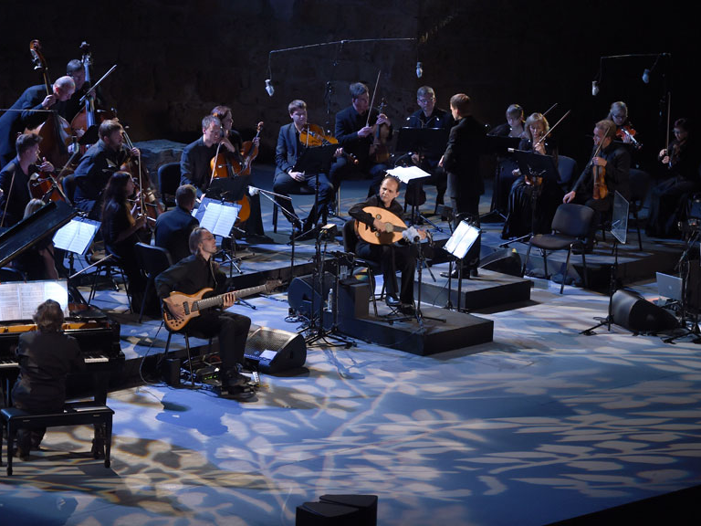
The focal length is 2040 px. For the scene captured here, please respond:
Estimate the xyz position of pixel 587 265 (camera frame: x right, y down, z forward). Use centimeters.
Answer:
(241, 2, 2079)

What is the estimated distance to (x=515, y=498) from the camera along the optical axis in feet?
36.0

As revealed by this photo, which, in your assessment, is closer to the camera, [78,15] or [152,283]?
[152,283]

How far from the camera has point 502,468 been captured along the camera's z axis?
1183 centimetres

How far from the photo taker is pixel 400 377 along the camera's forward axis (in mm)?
15255

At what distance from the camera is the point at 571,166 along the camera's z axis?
22.9m

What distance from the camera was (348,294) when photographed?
17.0m

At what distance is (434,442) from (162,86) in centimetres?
1769

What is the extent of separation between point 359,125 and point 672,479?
12.5 m

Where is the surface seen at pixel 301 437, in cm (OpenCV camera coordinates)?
(-31, 110, 1279)

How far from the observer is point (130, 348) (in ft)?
49.3

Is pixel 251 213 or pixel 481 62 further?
pixel 481 62

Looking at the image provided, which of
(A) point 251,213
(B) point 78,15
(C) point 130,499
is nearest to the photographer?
(C) point 130,499

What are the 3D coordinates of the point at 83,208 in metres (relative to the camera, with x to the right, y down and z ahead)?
(-2.39, -0.49, 18.18)

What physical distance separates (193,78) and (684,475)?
19.5m

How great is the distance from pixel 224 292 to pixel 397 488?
169 inches

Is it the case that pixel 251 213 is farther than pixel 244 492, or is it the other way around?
pixel 251 213

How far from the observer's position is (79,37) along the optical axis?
27948 millimetres

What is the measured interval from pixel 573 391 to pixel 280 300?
5137 mm

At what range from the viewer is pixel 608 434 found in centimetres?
1306

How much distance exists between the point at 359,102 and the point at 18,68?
19.5 ft

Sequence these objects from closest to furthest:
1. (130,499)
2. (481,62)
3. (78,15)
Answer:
1. (130,499)
2. (78,15)
3. (481,62)

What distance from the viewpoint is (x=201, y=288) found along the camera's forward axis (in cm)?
1452
